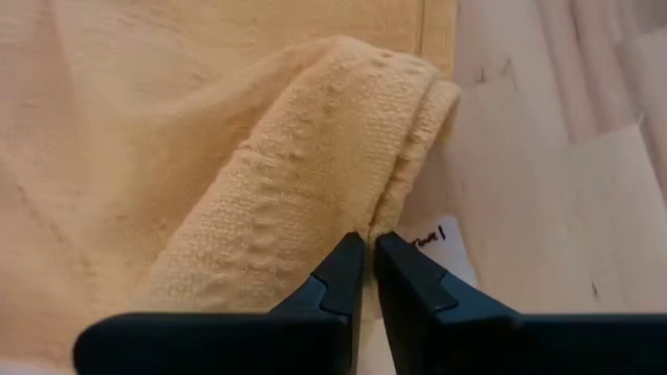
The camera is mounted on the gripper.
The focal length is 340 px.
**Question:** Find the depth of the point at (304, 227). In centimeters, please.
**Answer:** Approx. 11.3cm

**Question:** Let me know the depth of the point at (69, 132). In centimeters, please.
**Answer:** Approx. 15.4cm

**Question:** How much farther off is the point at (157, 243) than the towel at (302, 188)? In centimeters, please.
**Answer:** Approx. 3.8cm

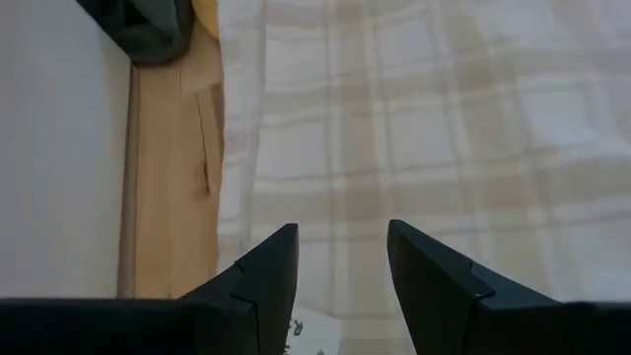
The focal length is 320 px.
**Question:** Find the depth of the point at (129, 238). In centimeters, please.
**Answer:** Approx. 20.6cm

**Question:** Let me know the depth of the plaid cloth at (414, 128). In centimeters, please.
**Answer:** Approx. 19.5cm

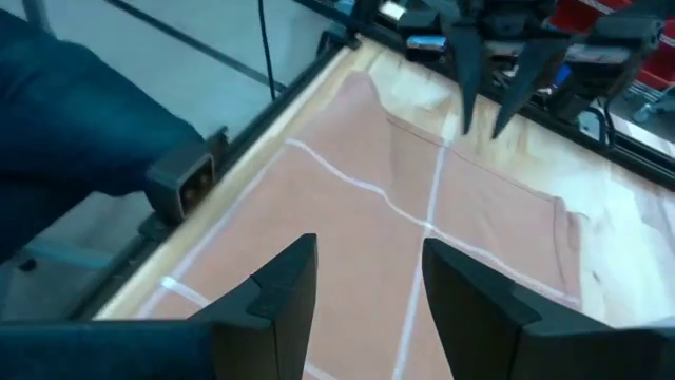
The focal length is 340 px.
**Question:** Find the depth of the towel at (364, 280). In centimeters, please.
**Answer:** Approx. 29.9cm

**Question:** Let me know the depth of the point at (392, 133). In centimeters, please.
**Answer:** Approx. 43.4cm

